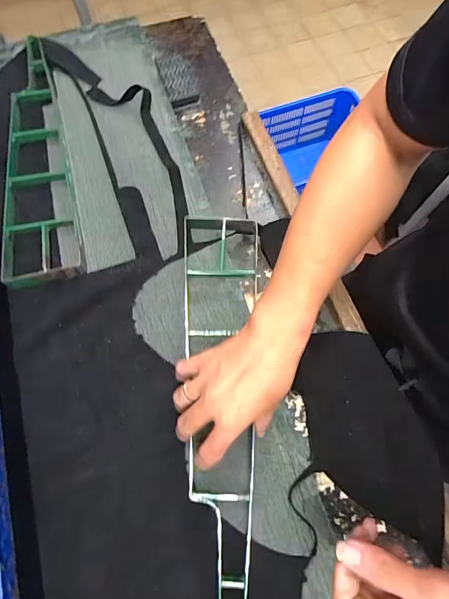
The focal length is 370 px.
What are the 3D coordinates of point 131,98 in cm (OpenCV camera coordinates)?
(-15.8, -34.1, 59.7)

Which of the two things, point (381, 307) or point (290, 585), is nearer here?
point (290, 585)

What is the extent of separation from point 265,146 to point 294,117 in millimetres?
1266

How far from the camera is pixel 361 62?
6.707ft

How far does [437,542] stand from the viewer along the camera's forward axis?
42.8 cm

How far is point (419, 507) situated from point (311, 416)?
0.148 meters

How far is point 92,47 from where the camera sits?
66.2cm

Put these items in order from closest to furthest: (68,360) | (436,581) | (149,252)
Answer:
(436,581) < (68,360) < (149,252)

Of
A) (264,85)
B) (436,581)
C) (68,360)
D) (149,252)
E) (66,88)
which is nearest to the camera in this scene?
(436,581)

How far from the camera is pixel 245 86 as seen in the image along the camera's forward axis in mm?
2052

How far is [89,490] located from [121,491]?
3.5cm

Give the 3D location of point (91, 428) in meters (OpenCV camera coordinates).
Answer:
(-0.159, 0.153, 0.442)

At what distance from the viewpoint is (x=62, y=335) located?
0.474 meters

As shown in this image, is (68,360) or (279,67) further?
(279,67)

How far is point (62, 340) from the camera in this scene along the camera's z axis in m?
0.472

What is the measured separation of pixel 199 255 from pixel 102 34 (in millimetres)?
503

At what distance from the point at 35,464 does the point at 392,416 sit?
427mm

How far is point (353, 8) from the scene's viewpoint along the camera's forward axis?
2.176 meters

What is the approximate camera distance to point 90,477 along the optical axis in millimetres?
429

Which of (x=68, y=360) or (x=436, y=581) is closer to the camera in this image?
(x=436, y=581)

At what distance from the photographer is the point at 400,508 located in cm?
44.3

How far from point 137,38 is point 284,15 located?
2040 mm

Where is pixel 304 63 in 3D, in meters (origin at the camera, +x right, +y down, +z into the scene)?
(0.474, -1.398, 2.095)
